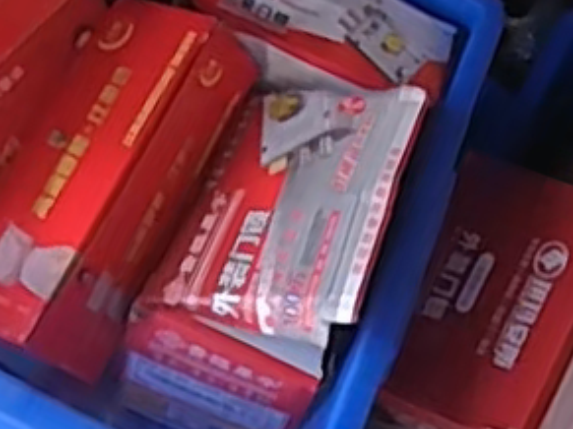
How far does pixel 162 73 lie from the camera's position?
20.14 inches

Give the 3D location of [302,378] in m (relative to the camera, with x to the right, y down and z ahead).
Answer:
(0.007, 0.070, 0.499)

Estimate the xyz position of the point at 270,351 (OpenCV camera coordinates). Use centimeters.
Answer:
(-0.6, 5.7, 49.4)

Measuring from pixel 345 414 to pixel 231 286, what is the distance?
0.231 ft

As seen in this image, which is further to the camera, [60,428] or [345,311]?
[60,428]

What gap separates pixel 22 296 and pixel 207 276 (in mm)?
74

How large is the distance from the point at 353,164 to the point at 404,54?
8.8 centimetres

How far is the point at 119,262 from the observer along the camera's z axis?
0.506 meters

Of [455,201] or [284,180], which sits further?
[455,201]

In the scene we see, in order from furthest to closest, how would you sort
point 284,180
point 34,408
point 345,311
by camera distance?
point 34,408 > point 284,180 > point 345,311

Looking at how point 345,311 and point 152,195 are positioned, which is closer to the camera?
point 345,311

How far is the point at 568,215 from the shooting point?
0.542 m

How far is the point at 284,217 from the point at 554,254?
0.134 metres

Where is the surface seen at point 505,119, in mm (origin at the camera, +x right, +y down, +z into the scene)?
(128, -56, 665)

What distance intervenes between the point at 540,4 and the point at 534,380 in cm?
25.9

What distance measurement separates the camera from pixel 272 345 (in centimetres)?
49.1

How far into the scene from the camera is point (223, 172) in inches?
20.82

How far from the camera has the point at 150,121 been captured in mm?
504

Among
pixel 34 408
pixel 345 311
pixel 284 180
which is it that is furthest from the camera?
pixel 34 408

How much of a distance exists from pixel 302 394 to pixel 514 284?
0.371ft

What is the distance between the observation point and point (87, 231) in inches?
19.44

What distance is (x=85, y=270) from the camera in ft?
1.610

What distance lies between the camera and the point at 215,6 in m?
0.547
